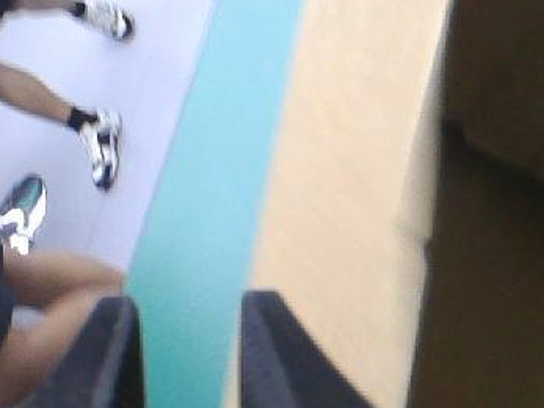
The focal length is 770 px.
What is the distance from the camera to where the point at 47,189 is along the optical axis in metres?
3.324

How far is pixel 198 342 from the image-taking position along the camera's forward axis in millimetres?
623

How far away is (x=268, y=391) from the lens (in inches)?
3.61

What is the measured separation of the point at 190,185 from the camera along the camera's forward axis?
72.1 centimetres

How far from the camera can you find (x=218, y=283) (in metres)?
0.631

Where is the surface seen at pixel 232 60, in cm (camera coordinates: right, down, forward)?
(-3.7, -14.0, 74.6)

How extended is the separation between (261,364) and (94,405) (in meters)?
0.021

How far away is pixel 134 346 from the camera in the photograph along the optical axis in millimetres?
103

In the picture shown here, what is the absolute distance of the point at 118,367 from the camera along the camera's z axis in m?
0.093

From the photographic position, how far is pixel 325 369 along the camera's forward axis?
0.309 ft

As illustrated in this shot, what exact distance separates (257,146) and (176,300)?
0.493ft

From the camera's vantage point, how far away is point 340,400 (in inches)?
3.45

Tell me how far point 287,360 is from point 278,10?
652 millimetres

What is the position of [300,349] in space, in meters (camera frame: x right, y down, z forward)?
(0.003, 0.018, 0.098)

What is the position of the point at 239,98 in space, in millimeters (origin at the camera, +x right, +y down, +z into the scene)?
(-30, -98, 712)

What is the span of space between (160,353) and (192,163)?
181mm

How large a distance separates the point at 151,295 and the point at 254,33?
0.869 feet
